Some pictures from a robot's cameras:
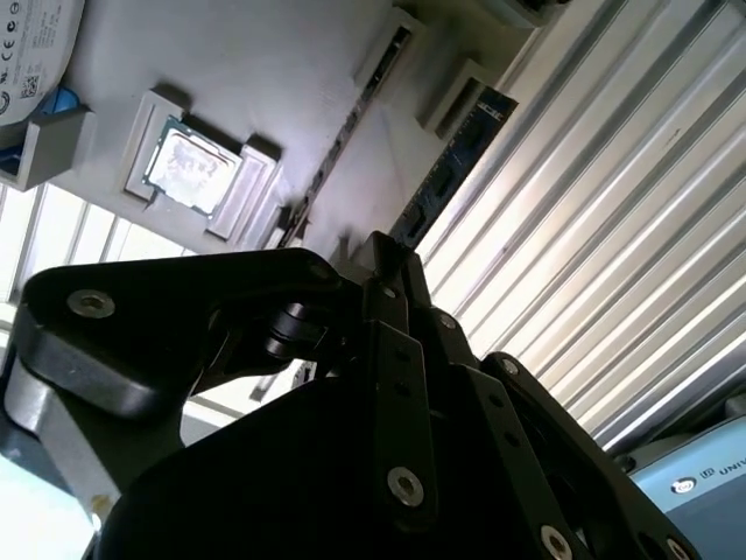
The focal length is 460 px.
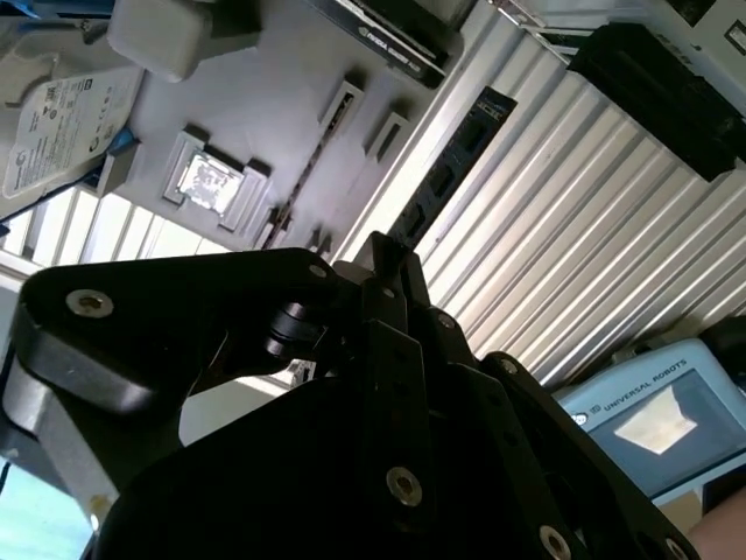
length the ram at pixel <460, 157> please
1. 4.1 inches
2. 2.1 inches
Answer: 2. 2.1 inches
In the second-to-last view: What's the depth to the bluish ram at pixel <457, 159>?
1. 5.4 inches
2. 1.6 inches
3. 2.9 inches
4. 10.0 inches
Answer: 1. 5.4 inches
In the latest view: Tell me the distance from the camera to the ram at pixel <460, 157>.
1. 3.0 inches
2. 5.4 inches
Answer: 2. 5.4 inches
